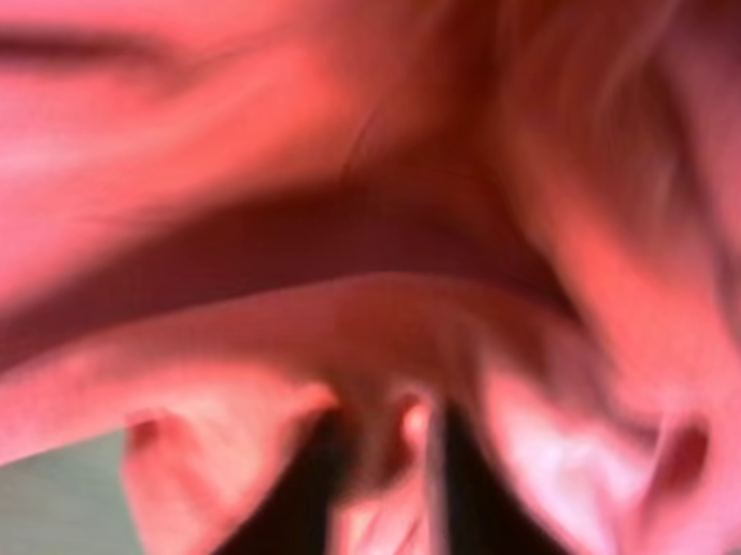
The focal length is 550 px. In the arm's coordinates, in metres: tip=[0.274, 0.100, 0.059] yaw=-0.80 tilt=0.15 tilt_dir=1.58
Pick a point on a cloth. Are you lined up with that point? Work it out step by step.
Cloth: at (274, 186)
Where the gripper would land: (410, 292)
Offset right in the picture ~ -0.039 m
Offset up in the picture ~ 0.030 m
Picture right, in the arm's axes = (cos(yaw), sin(yaw)) = (cos(-0.80), sin(-0.80)) = (0.697, -0.717)
Picture up, in the arm's axes = (-sin(yaw), cos(yaw)) = (0.717, 0.697)
Move = offset right * picture right + offset up * picture up = -0.039 * (0.697, -0.717) + 0.030 * (0.717, 0.697) = (-0.006, 0.049) m
New position = tip + move = (0.274, 0.100) + (-0.006, 0.049) = (0.268, 0.149) m
Length of the move = sqrt((-0.006)**2 + 0.049**2) = 0.049 m
Lined up (within 0.02 m)? 0.049 >= 0.02, so no
